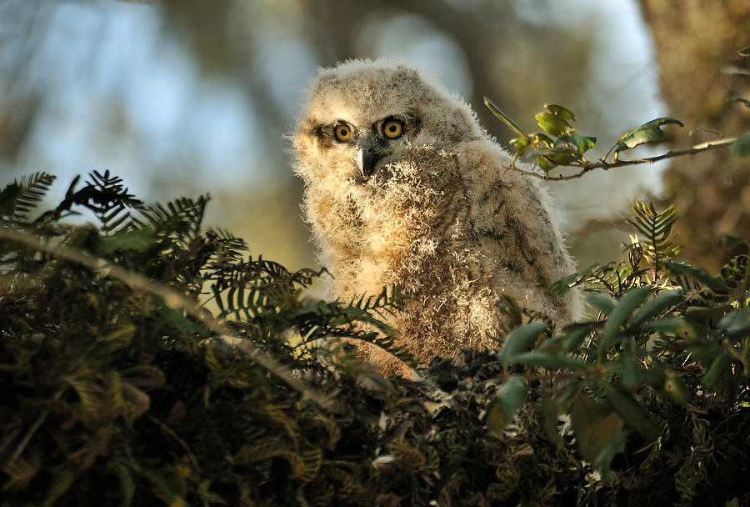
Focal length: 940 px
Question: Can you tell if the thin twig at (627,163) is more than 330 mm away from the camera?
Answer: yes

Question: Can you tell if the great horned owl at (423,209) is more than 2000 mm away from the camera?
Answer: no

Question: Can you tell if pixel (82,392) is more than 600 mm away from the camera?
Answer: no

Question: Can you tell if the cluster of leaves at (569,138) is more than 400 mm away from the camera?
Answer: yes

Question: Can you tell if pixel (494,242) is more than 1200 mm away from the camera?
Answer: no

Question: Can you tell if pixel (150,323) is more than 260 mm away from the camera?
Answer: yes

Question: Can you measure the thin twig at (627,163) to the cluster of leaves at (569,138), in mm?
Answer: 38 mm

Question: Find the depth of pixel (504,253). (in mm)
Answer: 747 mm

